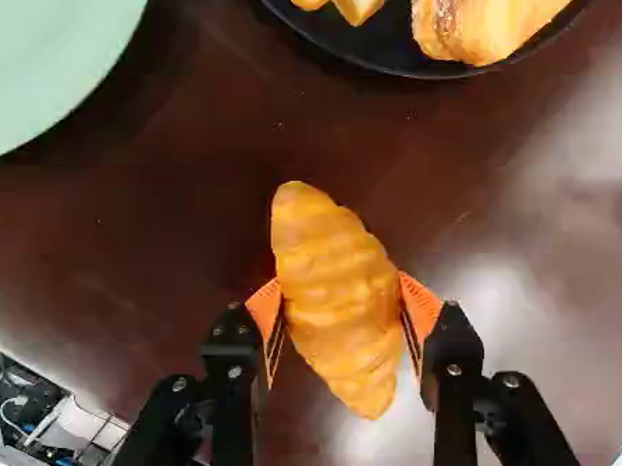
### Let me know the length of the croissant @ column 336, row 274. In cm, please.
12.5

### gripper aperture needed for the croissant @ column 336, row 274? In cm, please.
5.7

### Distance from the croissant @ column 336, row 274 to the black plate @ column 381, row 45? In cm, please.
12.2

